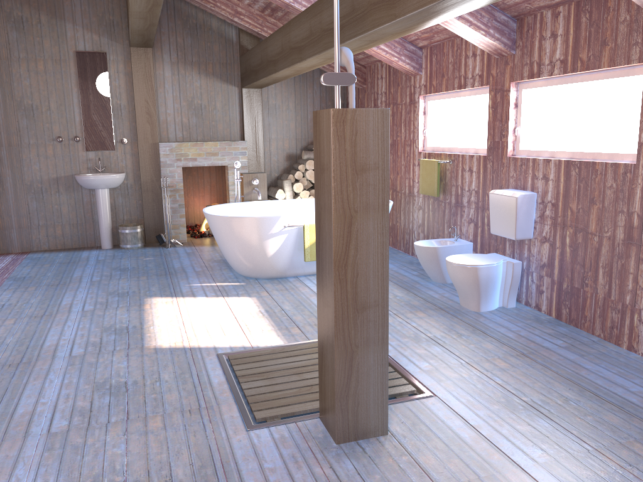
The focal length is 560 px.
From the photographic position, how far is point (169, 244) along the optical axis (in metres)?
7.12

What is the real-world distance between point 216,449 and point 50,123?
18.6 feet

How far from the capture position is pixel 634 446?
2.45 m

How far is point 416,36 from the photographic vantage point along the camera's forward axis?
5450 mm

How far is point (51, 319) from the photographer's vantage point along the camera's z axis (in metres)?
4.33

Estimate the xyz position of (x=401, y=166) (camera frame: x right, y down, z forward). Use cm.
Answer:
(92, -85, 639)

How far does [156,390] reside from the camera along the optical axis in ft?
10.1

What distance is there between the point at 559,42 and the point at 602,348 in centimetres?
209

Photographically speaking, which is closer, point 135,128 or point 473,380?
point 473,380

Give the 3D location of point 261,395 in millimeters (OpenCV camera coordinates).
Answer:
(-321, 826, 2982)

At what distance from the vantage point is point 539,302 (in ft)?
14.1

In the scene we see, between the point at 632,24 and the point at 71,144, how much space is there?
6.11m

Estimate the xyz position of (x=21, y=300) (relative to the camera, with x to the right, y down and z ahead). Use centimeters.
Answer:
(-261, 52, 485)

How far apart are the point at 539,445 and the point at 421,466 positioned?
0.57m

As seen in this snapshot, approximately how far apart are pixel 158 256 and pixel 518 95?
14.0 feet

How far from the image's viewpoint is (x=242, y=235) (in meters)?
5.11

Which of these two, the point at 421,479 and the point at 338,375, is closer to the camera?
the point at 421,479

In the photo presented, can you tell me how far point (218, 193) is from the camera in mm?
8744

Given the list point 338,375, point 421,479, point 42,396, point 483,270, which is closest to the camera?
point 421,479

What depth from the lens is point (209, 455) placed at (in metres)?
2.44

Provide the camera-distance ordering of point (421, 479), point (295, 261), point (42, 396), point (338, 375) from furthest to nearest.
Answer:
point (295, 261)
point (42, 396)
point (338, 375)
point (421, 479)

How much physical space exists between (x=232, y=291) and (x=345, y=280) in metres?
2.79
